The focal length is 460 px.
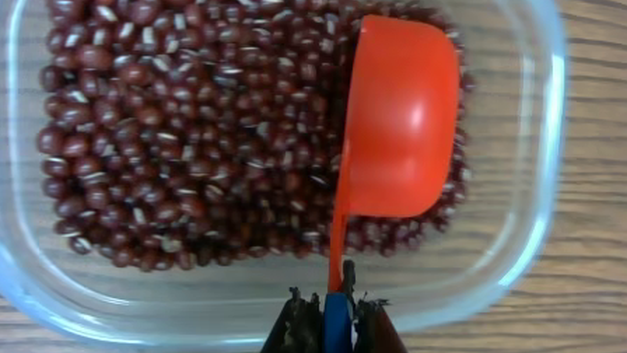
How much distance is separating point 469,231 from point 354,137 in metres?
0.11

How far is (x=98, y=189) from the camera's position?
14.0 cm

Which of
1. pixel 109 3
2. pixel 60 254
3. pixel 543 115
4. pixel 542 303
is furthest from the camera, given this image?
pixel 542 303

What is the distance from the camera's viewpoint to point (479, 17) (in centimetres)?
19.9

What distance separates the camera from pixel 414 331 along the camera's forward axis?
221 mm

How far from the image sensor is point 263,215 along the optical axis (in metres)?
0.16

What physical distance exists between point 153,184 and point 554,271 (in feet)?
0.66

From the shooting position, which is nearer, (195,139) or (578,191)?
(195,139)

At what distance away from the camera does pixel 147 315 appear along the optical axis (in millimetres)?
197

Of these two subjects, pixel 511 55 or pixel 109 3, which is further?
pixel 511 55

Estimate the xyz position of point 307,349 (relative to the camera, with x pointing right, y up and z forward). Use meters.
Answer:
(-0.001, -0.027, 0.072)

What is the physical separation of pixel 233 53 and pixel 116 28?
0.03 meters

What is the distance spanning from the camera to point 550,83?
0.21m

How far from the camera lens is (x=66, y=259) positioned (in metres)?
0.19

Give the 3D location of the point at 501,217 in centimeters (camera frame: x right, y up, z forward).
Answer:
(9.3, -2.0, 21.9)

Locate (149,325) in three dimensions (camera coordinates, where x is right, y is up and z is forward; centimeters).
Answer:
(-6.8, -6.2, 19.8)

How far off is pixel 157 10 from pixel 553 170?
0.19 meters

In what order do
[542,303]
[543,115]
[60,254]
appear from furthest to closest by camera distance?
[542,303] → [543,115] → [60,254]

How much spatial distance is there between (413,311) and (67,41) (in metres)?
0.17

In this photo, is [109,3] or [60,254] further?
[60,254]

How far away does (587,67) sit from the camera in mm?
213

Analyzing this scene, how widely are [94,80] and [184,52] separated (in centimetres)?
2.7

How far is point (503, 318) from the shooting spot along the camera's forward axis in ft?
0.75
